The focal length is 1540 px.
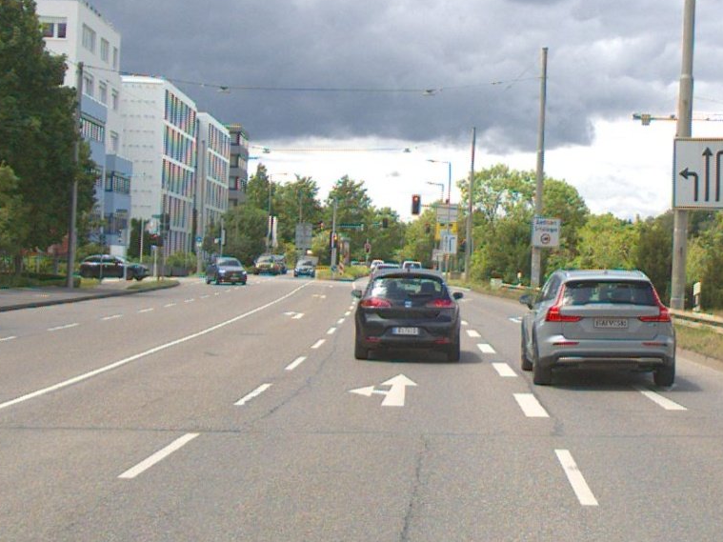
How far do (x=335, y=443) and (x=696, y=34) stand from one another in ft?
74.5

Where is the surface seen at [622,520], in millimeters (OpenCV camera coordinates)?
(1596, 1455, 9334)

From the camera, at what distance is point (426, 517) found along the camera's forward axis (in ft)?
31.1

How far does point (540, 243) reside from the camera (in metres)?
67.6

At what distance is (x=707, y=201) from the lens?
3338 cm

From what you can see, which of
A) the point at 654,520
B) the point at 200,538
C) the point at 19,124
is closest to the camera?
the point at 200,538

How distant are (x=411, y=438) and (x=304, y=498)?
11.9 ft

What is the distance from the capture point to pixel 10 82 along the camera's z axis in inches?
2430

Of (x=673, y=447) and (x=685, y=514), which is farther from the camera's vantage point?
(x=673, y=447)

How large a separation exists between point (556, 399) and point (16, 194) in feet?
178

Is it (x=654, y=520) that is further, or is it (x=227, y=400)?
(x=227, y=400)

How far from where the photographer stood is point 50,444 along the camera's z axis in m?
13.0

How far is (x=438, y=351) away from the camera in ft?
80.7

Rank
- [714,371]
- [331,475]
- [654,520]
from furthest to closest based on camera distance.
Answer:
[714,371] → [331,475] → [654,520]

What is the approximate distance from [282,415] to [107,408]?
2060 mm

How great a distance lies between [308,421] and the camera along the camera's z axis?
1498 centimetres

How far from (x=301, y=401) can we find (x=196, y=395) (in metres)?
1.35

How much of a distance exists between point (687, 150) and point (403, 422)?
65.4 feet

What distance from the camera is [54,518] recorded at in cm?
925

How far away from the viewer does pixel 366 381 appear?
67.5 feet

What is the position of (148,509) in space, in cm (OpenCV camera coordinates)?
(-132, 141, 966)

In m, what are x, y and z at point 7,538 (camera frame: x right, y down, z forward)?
(-1.95, 1.41, 8.59)
